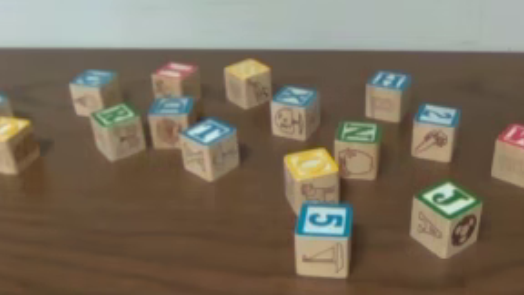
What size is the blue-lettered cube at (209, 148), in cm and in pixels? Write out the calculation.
Physical size ≈ 4.2 cm
Endpoints: (205, 121), (215, 178)
Size in pixels = sqrt((215 - 205)^2 + (178 - 121)^2) = 58 px
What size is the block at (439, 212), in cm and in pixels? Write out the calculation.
Physical size ≈ 4.4 cm
Endpoints: (417, 196), (474, 239)
Size in pixels = sqrt((474 - 417)^2 + (239 - 196)^2) = 71 px
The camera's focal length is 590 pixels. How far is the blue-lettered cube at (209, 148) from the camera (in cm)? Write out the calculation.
Distance = focal length * physical size / size in pixels = 590 * 4.2 / 58 = 42.7 cm
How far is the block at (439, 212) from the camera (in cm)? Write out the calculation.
Distance = focal length * physical size / size in pixels = 590 * 4.4 / 71 = 36.6 cm
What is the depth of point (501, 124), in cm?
48.4
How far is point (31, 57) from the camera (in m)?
0.622
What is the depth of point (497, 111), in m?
0.502
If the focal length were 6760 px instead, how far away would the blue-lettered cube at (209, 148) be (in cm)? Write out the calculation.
Distance = focal length * physical size / size in pixels = 6760 * 4.2 / 58 = 489.5 cm
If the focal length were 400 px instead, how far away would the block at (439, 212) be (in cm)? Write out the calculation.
Distance = focal length * physical size / size in pixels = 400 * 4.4 / 71 = 24.8 cm
